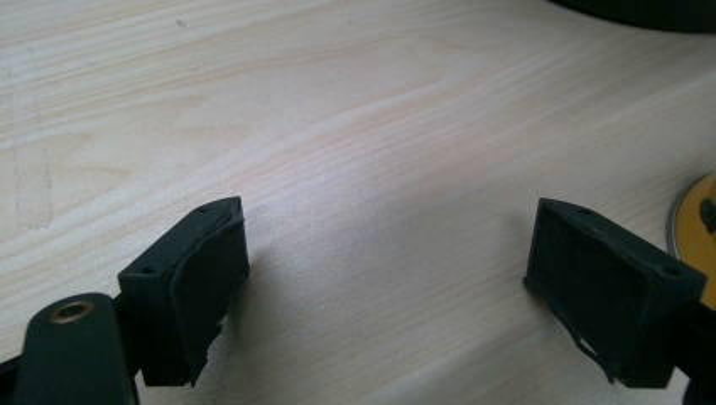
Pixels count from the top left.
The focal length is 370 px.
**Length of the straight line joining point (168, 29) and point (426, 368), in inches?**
6.8 inches

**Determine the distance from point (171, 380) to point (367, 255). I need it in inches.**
2.5 inches

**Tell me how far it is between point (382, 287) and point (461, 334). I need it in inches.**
1.1 inches

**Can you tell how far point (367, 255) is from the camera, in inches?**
4.6 inches

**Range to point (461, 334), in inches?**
4.3 inches

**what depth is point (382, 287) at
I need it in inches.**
4.5 inches

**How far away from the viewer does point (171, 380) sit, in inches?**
2.7 inches

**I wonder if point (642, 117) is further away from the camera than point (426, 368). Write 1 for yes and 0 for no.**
1

